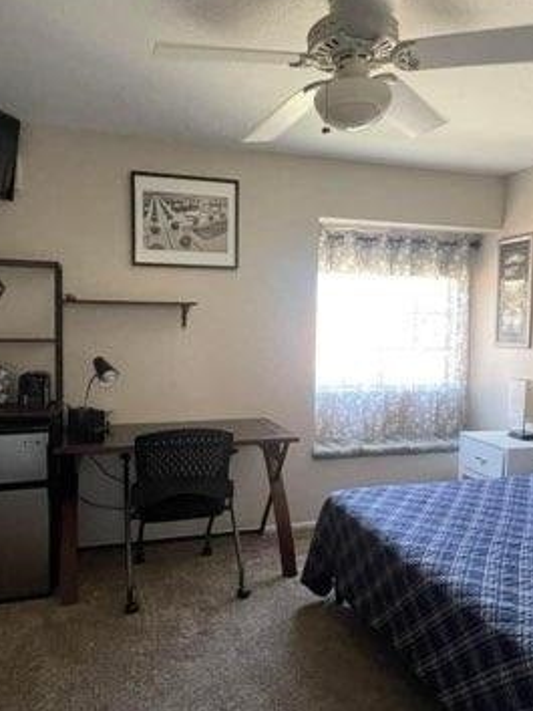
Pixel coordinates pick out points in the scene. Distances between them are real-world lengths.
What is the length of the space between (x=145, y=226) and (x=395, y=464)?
90.3 inches

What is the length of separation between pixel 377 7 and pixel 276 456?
214cm

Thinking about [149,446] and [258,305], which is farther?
[258,305]

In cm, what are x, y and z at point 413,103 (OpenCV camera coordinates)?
(50, -86, 194)

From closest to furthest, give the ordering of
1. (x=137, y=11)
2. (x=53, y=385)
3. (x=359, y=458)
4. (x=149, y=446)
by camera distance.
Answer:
(x=137, y=11)
(x=149, y=446)
(x=53, y=385)
(x=359, y=458)

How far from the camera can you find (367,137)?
10.4 feet

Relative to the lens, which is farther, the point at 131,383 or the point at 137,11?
the point at 131,383

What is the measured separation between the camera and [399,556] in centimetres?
204

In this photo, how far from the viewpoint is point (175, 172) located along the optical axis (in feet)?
10.9

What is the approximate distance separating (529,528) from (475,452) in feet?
4.35

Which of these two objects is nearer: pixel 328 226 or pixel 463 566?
pixel 463 566

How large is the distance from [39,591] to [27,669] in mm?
587

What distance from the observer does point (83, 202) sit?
3.17 metres

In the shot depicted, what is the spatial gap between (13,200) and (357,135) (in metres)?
1.93

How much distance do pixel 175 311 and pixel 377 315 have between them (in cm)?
144

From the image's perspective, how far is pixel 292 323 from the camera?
362 centimetres

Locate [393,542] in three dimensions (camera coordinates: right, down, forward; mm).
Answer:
(476, 707, 2119)

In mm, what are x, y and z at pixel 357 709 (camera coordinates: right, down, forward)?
(313, 1233, 1947)

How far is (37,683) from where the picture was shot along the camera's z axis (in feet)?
6.75

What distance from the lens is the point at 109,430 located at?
3.12m

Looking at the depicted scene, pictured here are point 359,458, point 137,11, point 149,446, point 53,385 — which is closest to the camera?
point 137,11

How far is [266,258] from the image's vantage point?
353cm

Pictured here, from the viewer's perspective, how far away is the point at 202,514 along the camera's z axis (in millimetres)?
2740
